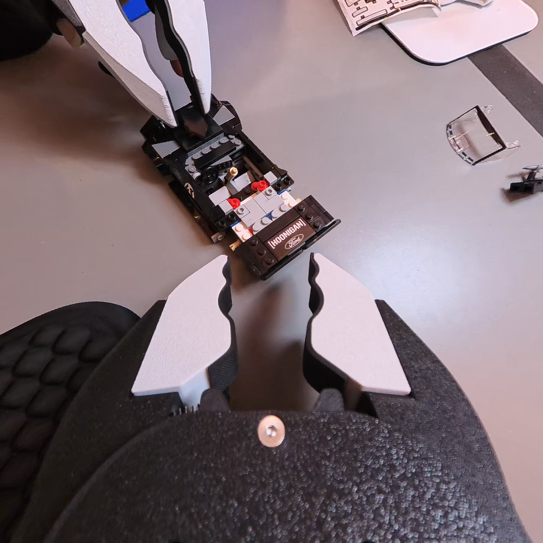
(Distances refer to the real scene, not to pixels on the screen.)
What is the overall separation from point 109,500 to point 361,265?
0.168 meters

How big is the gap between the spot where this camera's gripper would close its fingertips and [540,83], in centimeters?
34.0

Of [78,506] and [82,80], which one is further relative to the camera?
[82,80]

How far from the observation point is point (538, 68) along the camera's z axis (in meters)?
0.237

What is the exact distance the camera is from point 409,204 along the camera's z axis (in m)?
0.187

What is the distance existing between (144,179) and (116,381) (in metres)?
0.177

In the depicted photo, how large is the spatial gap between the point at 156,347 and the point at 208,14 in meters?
0.361

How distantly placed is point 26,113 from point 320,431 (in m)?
0.334

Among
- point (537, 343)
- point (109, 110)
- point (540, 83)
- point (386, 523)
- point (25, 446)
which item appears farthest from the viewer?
point (540, 83)

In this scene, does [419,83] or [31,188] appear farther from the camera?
[419,83]

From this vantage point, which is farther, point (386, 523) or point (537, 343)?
point (537, 343)

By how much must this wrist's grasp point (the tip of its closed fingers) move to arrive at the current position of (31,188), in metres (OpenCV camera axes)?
(-0.194, -0.059, 0.041)

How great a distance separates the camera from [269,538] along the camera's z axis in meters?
0.037

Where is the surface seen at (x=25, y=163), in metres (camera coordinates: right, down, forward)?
(-0.206, -0.090, 0.191)

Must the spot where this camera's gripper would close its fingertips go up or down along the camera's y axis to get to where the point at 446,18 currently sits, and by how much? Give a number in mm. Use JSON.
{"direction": "up", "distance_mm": 273}

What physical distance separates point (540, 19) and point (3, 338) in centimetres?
58.2

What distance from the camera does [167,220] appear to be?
0.179 metres

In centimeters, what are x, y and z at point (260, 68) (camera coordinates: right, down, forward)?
(-1.2, -20.4, 23.0)

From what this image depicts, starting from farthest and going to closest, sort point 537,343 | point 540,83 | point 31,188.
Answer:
point 540,83 > point 31,188 > point 537,343

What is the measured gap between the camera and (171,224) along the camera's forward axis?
17.8 cm

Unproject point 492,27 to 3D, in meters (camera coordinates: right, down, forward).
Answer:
(0.242, -0.267, 0.249)

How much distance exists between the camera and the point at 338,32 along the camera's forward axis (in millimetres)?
248

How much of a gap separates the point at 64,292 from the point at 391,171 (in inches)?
10.66

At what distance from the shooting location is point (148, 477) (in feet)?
0.141

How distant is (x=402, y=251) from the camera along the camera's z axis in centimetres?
17.5

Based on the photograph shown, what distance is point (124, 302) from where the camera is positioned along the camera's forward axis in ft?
0.524

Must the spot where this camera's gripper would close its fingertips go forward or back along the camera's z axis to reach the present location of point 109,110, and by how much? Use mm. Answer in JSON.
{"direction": "forward", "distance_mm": 66}
